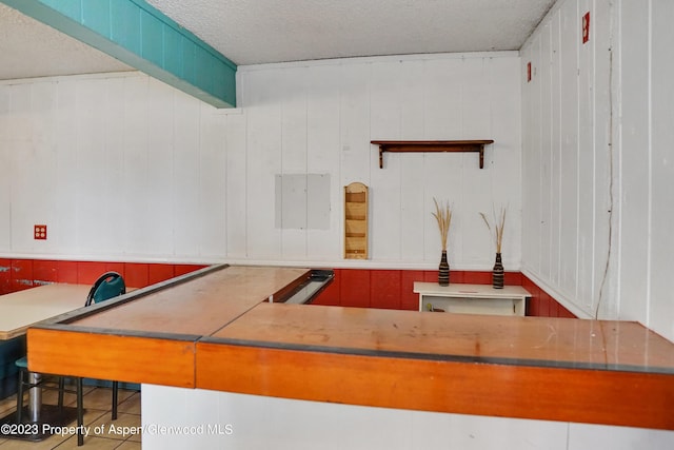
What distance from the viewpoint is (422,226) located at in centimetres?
296

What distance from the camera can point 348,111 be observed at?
9.94 ft

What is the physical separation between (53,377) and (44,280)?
82 cm

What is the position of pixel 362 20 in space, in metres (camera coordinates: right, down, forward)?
(0.15, -1.20, 2.39)

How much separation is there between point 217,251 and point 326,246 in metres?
0.89

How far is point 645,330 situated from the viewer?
1.17 m

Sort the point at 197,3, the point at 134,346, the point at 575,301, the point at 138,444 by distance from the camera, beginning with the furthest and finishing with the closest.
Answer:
the point at 138,444, the point at 197,3, the point at 575,301, the point at 134,346

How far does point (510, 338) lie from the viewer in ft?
3.38

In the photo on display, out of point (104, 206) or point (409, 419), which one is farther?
point (104, 206)

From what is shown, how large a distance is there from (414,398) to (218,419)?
78 cm

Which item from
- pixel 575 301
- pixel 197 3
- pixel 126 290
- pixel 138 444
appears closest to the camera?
pixel 575 301

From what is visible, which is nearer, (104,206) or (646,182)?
(646,182)

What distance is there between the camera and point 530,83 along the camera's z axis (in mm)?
2572

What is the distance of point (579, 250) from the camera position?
1768mm

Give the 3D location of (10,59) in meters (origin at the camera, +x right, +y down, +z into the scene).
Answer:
(-2.45, -1.24, 3.05)

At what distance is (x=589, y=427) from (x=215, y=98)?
2771mm

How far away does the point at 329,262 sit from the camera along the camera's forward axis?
3.08 metres

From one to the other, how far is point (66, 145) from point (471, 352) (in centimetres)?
376

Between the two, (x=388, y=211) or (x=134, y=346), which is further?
(x=388, y=211)

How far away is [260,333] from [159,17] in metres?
1.99

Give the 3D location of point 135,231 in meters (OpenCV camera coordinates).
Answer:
(-1.67, 0.05, 3.38)

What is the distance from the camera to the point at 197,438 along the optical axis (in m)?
1.39

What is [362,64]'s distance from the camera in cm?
301
